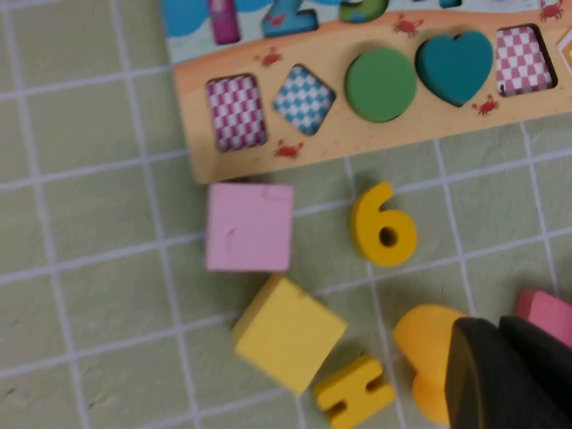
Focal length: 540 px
Looking from the camera, how much further away is point column 333, row 252 than point column 256, row 245? Tell me briefly.
Approximately 4.2 cm.
camera to point column 196, row 75 distance pls
Tell me briefly.
It's about 27.1 cm away.
How much is the distance from point column 213, row 137 to point column 381, row 324? Tell me briefly.
12.8 cm
Tell me the distance from the camera to point column 105, row 287. Tell me briefly.
The camera is 26.0 cm from point column 105, row 287.
Camera-to-point column 547, row 326 range? Tell me briefly.
Looks like 28.1 cm.
